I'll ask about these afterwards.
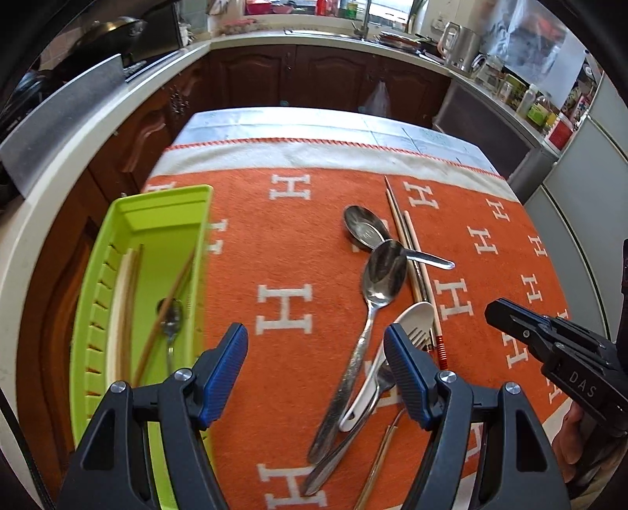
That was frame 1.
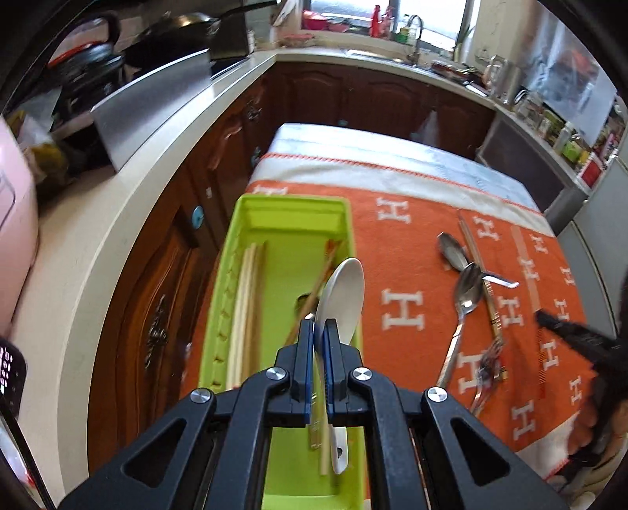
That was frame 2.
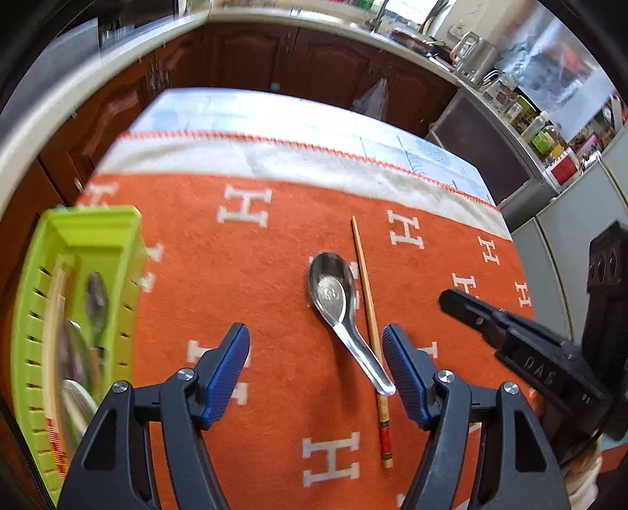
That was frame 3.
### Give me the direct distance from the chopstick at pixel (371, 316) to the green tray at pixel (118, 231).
0.224 metres

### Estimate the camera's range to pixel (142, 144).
Its depth is about 0.217 metres.

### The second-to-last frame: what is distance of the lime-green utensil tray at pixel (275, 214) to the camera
0.265 metres from the camera.

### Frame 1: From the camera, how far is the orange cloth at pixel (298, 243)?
0.234 metres from the camera.

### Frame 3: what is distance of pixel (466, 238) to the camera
I'd say 0.292 metres.

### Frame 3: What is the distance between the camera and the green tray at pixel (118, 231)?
That's 0.147 metres.

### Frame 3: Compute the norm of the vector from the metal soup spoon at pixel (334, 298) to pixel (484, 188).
Straight line: 0.454 metres.

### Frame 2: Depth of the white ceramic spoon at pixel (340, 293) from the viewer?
Depth: 0.128 metres.

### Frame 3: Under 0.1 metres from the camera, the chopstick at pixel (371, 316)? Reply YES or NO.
NO

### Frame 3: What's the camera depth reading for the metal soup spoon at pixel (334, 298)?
Roughly 0.195 metres from the viewpoint.

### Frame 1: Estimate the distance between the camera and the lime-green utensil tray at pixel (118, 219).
Looks like 0.189 metres.

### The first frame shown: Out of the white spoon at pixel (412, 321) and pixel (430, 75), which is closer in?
The white spoon at pixel (412, 321) is nearer.

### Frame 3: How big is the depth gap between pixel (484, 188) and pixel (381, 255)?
Estimated 0.171 metres.

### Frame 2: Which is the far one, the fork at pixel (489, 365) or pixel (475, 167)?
Pixel (475, 167), it's more distant.

